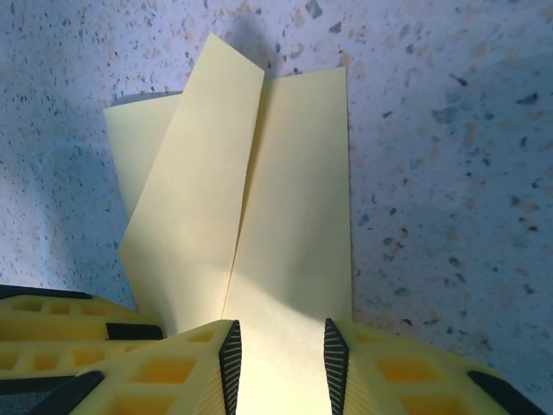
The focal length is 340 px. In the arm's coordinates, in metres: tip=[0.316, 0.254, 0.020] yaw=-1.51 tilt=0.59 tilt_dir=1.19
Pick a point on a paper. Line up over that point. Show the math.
Paper: at (177, 246)
Spot straight below the gripper: (304, 316)
Gap right in the image ≈ -0.053 m
Gap up in the image ≈ 0.014 m
Image right, in the arm's axes = (cos(yaw), sin(yaw)) = (cos(-1.51), sin(-1.51)) = (0.061, -0.998)
Image up, in the arm's axes = (-sin(yaw), cos(yaw)) = (0.998, 0.061)
Move = gap right × image right + gap up × image up = -0.053 × (0.061, -0.998) + 0.014 × (0.998, 0.061) = (0.011, 0.054) m
New position = tip + move = (0.316, 0.254) + (0.011, 0.054) = (0.327, 0.308) m
Distance to move = √(0.011² + 0.054²) = 0.055 m
Lined up to begin with (within 0.02 m)? 0.055 ≥ 0.02, so no
